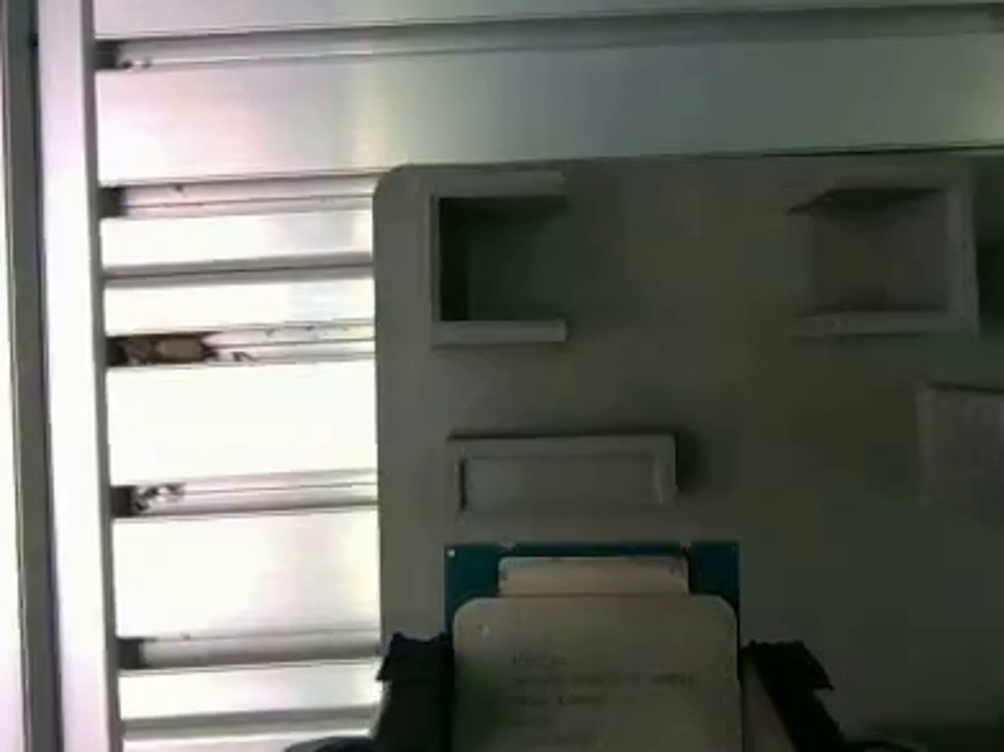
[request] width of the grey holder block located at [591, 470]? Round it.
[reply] About 2 centimeters across.
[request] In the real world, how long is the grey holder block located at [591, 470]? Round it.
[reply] I'd say 6 centimeters.
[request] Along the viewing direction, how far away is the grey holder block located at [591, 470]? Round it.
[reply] 25 centimeters from the camera.
